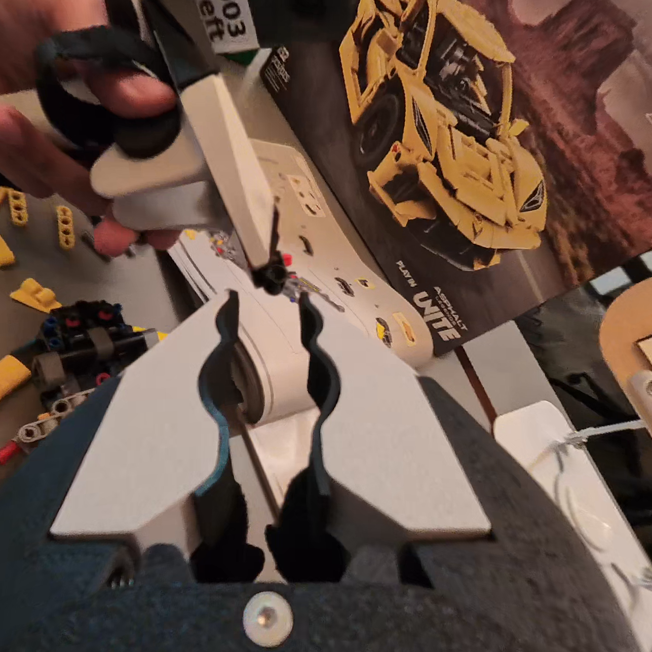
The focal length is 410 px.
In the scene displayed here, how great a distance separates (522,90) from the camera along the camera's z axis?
1.106 ft

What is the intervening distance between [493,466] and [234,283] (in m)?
0.23

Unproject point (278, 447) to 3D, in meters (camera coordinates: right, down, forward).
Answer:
(-0.032, 0.077, 0.253)

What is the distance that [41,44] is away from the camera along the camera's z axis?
126mm

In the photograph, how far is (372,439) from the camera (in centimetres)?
8.0

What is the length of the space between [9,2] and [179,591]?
0.22 metres

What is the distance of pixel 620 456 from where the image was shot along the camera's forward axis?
211.3 cm

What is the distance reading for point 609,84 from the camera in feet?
1.01

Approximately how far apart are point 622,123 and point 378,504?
347mm

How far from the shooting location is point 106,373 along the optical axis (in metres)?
0.19

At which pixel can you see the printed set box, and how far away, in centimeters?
(526, 104), 33.7 centimeters

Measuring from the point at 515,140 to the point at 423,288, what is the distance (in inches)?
5.47

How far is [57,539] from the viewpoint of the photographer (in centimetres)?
5.7

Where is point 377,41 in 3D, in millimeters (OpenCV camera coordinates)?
(42, -259, 392)

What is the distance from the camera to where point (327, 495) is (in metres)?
0.07
